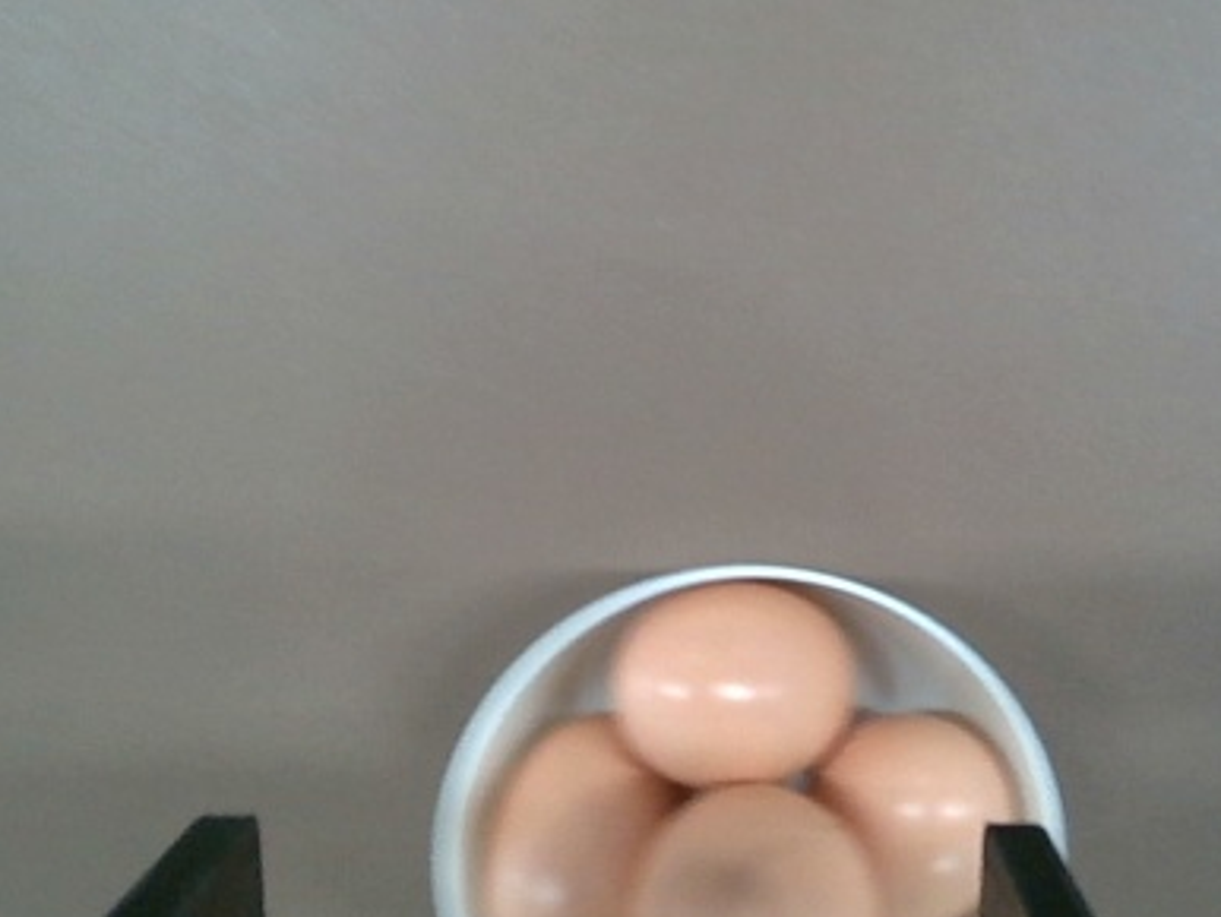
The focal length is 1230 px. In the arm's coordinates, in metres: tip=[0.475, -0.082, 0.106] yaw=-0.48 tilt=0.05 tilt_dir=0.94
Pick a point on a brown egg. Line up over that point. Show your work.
Brown egg: pixel (729, 668)
Spot straight below the gripper: (649, 699)
Gap right in the picture ≈ 0.015 m
Gap up in the picture ≈ 0.006 m
Picture right, in the arm's axes = (cos(yaw), sin(yaw)) = (cos(-0.48), sin(-0.48)) = (0.887, -0.462)
Picture up, in the arm's axes = (-sin(yaw), cos(yaw)) = (0.462, 0.887)
Move = gap right × picture right + gap up × picture up = 0.015 × (0.887, -0.462) + 0.006 × (0.462, 0.887) = (0.016, -0.002) m
Goal = tip + move = (0.475, -0.082) + (0.016, -0.002) = (0.491, -0.084) m
Length of the move = √(0.016² + (-0.002)²) = 0.016 m
Lined up before moving (within 0.02 m)? 0.016 < 0.02, so yes
